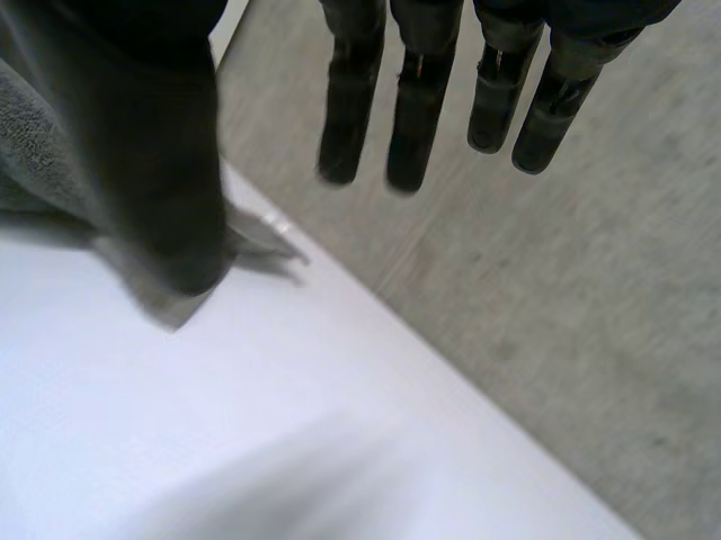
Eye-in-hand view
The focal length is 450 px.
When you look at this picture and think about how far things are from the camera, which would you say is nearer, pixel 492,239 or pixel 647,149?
Pixel 647,149
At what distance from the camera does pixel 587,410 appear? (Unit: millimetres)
~569 mm
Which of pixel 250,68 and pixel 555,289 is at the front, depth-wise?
Pixel 555,289
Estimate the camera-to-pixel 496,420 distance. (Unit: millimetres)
~597 mm
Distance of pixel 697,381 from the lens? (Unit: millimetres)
~511 mm
